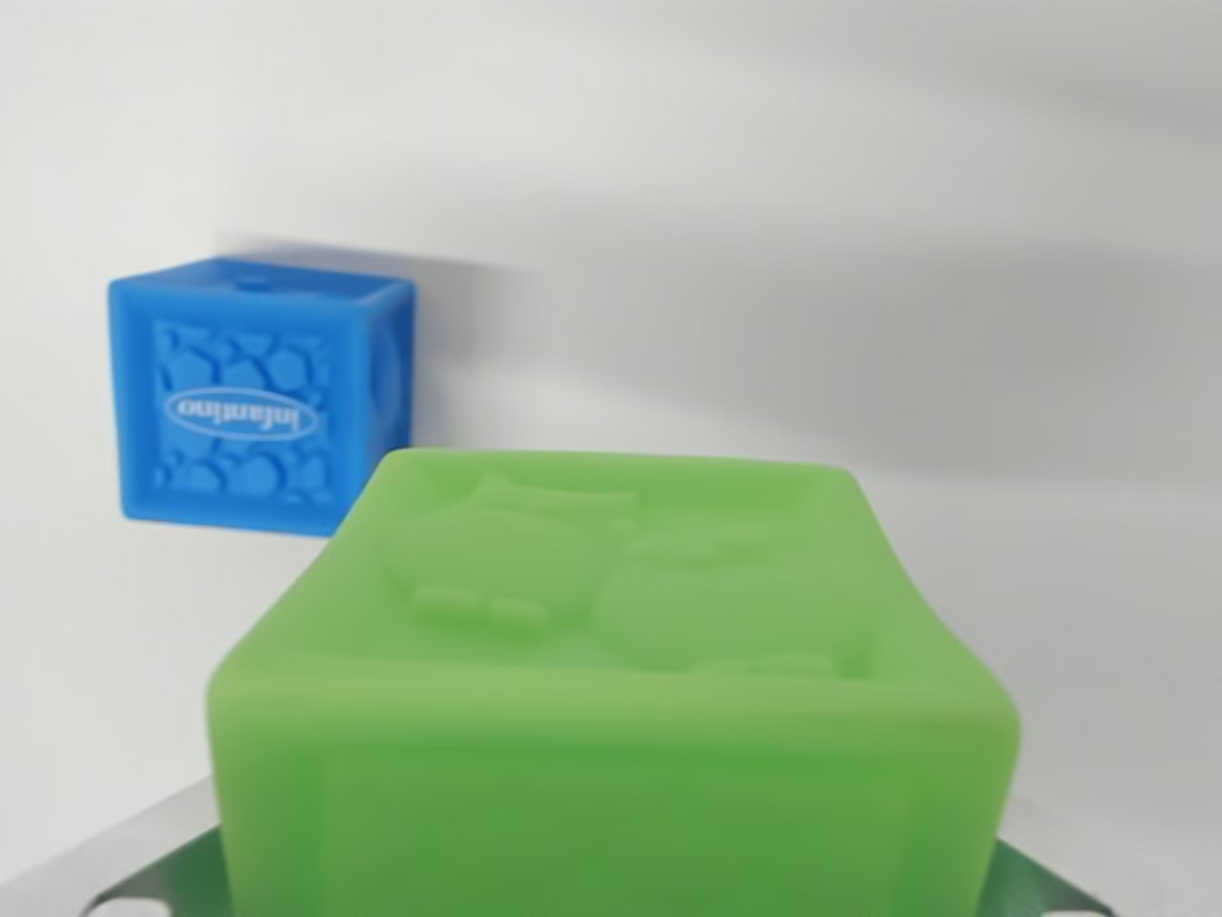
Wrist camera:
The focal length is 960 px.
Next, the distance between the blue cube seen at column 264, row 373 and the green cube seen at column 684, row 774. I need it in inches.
6.5 inches
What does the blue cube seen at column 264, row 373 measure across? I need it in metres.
0.067 metres
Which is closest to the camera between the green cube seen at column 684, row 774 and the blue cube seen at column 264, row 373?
the green cube
